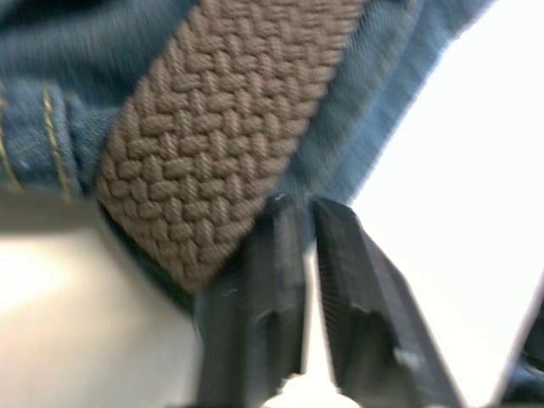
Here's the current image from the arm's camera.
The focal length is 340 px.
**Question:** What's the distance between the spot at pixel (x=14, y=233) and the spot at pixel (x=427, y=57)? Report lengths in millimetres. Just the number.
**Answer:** 154

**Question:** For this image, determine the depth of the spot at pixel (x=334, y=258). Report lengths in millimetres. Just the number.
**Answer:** 66

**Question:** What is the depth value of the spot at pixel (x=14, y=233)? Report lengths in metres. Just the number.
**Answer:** 0.081

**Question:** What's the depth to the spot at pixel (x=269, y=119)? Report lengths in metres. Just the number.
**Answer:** 0.071

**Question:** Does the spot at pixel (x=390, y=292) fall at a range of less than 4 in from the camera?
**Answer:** Yes.

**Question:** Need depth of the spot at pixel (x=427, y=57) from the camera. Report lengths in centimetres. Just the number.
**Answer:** 13.6

